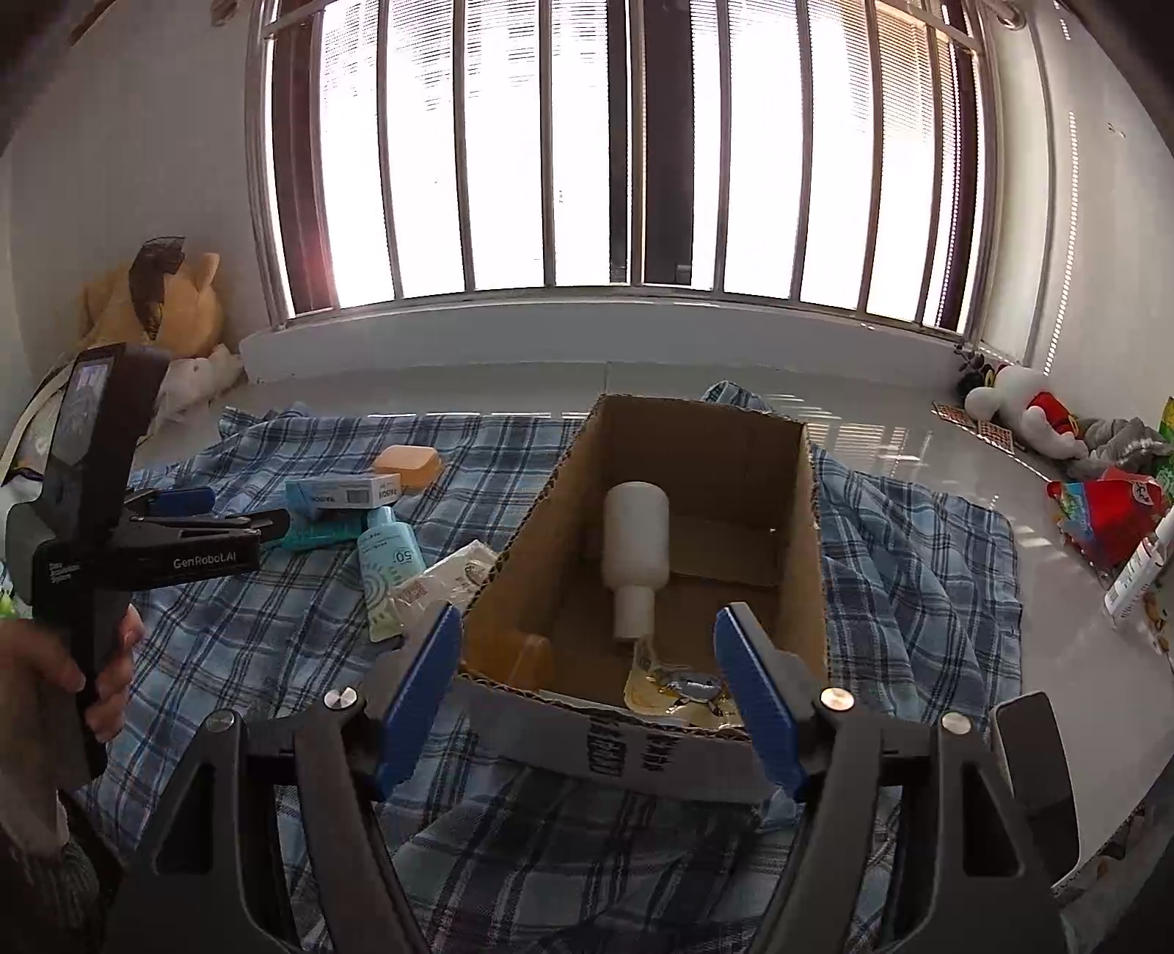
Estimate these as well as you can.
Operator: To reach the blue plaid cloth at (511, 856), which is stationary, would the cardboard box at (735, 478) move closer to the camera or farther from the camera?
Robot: closer
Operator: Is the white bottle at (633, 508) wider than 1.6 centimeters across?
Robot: yes
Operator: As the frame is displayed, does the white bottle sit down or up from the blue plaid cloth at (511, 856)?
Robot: up
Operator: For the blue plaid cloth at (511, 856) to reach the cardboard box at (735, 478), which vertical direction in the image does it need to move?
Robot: up
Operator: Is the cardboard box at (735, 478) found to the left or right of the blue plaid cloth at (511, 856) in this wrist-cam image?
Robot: right
